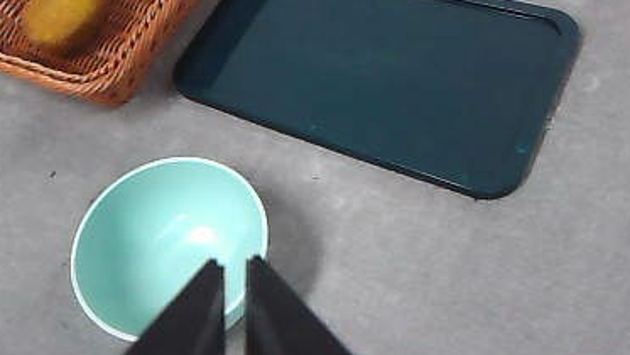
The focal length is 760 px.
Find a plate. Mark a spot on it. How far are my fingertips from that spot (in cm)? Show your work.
Where the fingertips would meet: pixel (237, 284), depth ≈ 12.3 cm
Plate: pixel (379, 68), depth ≈ 55.5 cm
Forward = object depth - fingertip depth = 55.5 - 12.3 = 43.2 cm
Right of the fingertips ≈ 10.7 cm
Down from the fingertips ≈ -5.3 cm
Total distance = sqrt(forward^2 + right^2 + down^2) = sqrt(43.2^2 + 10.7^2 + (-5.3)^2) = 44.8 cm
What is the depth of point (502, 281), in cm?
44.7
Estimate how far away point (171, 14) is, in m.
0.579
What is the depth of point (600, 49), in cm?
52.7
